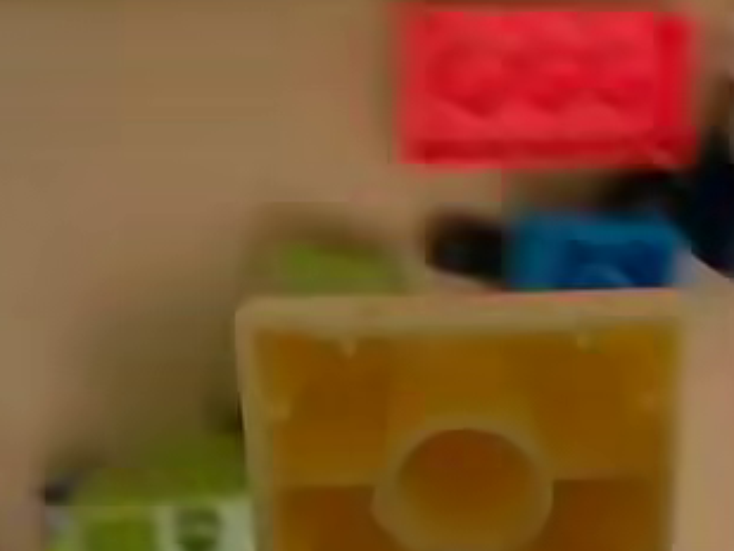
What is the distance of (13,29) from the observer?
0.180 meters

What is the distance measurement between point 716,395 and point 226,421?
128 mm

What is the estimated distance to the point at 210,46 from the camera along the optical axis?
0.620ft

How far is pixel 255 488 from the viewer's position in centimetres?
7.7

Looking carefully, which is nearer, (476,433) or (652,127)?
(476,433)

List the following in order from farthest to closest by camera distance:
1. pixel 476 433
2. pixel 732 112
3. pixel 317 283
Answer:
pixel 732 112
pixel 317 283
pixel 476 433

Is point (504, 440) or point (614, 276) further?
point (614, 276)

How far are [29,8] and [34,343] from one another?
0.067m

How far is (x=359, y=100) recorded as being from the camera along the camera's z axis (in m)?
0.198

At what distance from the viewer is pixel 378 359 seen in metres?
0.074

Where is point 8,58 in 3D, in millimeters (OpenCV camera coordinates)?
(-67, -41, 182)

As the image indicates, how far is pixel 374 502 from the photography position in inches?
3.00

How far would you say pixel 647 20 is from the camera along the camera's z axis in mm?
194

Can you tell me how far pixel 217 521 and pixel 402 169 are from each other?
8.3 cm

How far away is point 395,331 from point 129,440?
0.148 m

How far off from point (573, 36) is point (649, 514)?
138 millimetres

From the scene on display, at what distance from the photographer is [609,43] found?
0.194 metres

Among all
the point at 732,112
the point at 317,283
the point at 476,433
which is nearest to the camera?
the point at 476,433

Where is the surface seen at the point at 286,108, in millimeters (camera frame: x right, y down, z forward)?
(-16, -35, 195)

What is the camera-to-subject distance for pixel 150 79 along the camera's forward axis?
0.188 m

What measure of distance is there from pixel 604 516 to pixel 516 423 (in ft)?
0.037

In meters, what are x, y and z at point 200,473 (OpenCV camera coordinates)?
(-0.033, 0.039, 0.187)
